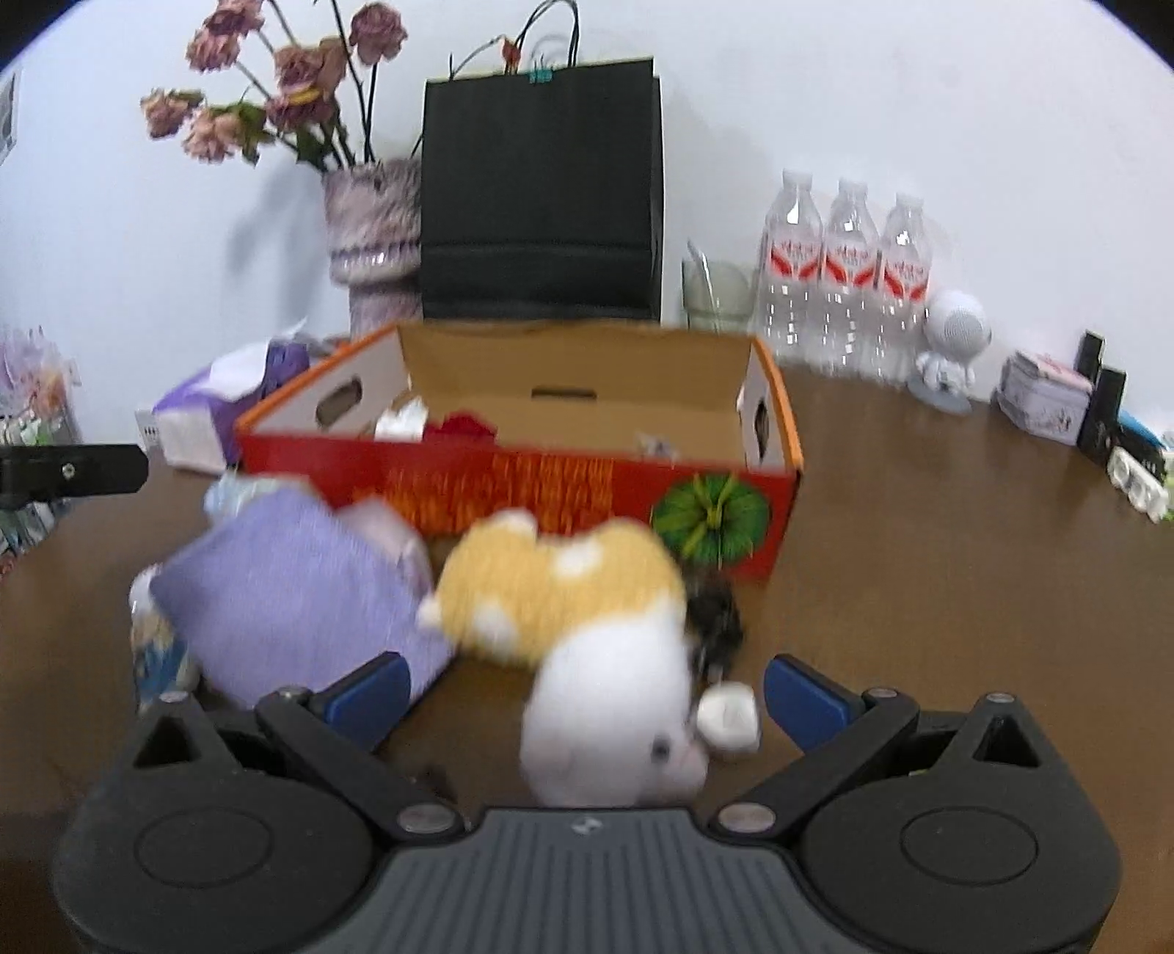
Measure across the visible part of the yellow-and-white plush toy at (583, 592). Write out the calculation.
Actual span ~ 10.1 cm
Edges: (439, 580), (685, 602)
Span in pixels = sqrt((685 - 439)**2 + (602 - 580)**2) = 247 px
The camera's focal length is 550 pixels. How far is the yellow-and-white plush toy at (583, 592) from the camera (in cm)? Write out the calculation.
Distance from the camera = focal length * actual span / span in pixels = 550 * 10.1 / 247 = 22.5 cm
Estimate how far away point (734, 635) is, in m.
0.228
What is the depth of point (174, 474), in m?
0.387
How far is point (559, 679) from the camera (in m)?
0.178
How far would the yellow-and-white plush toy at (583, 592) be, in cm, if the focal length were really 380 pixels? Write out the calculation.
Distance from the camera = focal length * actual span / span in pixels = 380 * 10.1 / 247 = 15.5 cm
